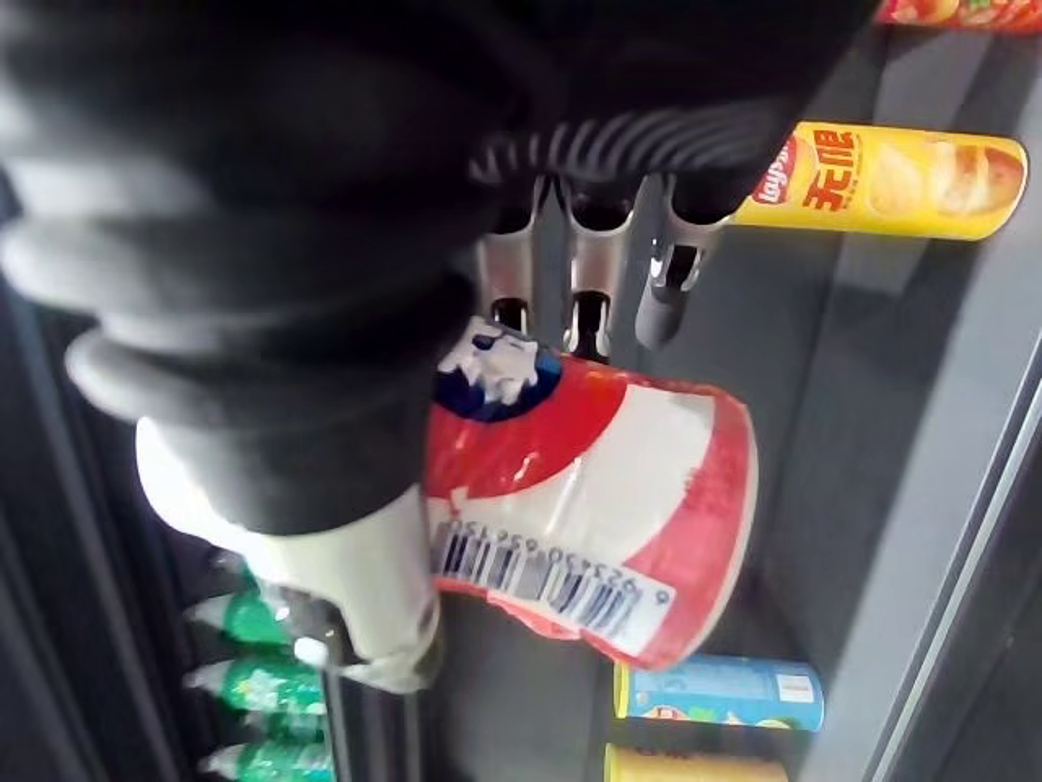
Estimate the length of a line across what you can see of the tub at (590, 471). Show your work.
Actual size ≈ 5.4 cm
Opposite edges: (557, 638), (612, 368)
Size in the image = √((612 − 557)² + (638 − 368)²) = 276 px
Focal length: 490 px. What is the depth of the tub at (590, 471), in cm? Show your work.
Depth = focal length × actual size ÷ size in the image = 490 × 5.4 ÷ 276 = 9.6 cm
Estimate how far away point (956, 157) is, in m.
0.307
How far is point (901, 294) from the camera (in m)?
0.397
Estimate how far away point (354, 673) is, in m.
0.085
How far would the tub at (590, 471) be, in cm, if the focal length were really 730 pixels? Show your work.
Depth = focal length × actual size ÷ size in the image = 730 × 5.4 ÷ 276 = 14.3 cm
